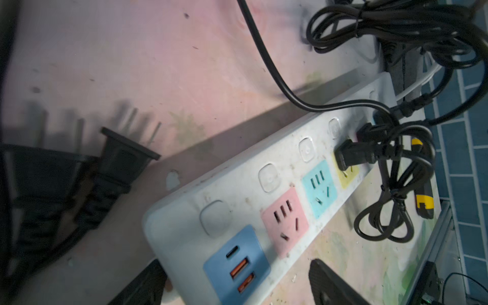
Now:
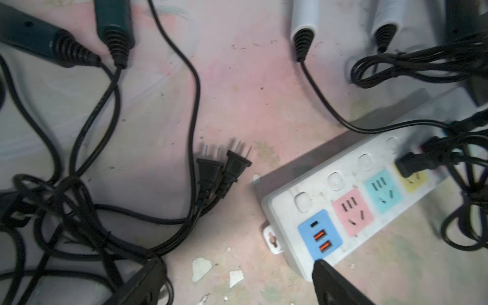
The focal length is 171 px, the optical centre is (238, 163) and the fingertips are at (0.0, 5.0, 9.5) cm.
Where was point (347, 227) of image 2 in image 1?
[279, 245]
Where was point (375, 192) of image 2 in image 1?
[313, 191]
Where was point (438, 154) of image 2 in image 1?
[382, 145]
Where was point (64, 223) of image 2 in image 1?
out of view
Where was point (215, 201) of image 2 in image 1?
[74, 236]
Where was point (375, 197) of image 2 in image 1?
[312, 198]
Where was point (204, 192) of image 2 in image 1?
[37, 226]
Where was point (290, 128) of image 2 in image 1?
[231, 98]
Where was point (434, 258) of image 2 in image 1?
[355, 247]
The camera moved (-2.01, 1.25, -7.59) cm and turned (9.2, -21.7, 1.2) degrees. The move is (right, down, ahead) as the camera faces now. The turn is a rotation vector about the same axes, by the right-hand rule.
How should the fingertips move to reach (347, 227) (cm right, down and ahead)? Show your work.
In image 1: (279, 245)
Lens distortion: small
With the camera's turn undone = (279, 245) rotated by (-9.2, 21.7, -1.2) degrees = (372, 302)
Parallax in y = 302 − 227 = 75 px
Pixels from centre = 302 − 163 = 139 px
Depth = (focal length × move down − pixels from centre × move ahead) ÷ parallax = (171 × 1.25 − 139 × (-7.59)) ÷ 75 = (213.75 − (-1055.01)) ÷ 75 = 1268.76 ÷ 75 = 16.9 cm
Right of the camera ≈ 10.8 cm
Down from the camera ≈ 5.9 cm
From the fingertips = (right, down, depth) − fingertips = (10.8, 5.9, 16.9) − (0.0, 5.0, 9.5) = (10.8, 0.9, 7.4) cm
Between the fingers? no
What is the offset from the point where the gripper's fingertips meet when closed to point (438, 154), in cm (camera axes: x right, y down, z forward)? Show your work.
In image 1: (382, 145)
Lens distortion: small
With the camera's turn undone = (382, 145) rotated by (-9.2, 21.7, -1.2) degrees = (554, 165)
Parallax in x = 554 − 438 = 116 px
Pixels from centre = 554 − 238 = 316 px
Depth = (focal length × move right − pixels from centre × move ahead) ÷ parallax = (171 × (-2.01) − 316 × (-7.59)) ÷ 116 = (-343.71 − (-2398.44)) ÷ 116 = 2054.73 ÷ 116 = 17.7 cm
Right of the camera = (x − centre x) × depth ÷ focal length = (438 − 238) × 17.7 ÷ 171 = 20.7 cm
Down from the camera = (y − centre y) × depth ÷ focal length = (154 − 163) × 17.7 ÷ 171 = -0.9 cm
From the fingertips = (right, down, depth) − fingertips = (20.7, -0.9, 17.7) − (0.0, 5.0, 9.5) = (20.7, -5.9, 8.2) cm
Between the fingers? no
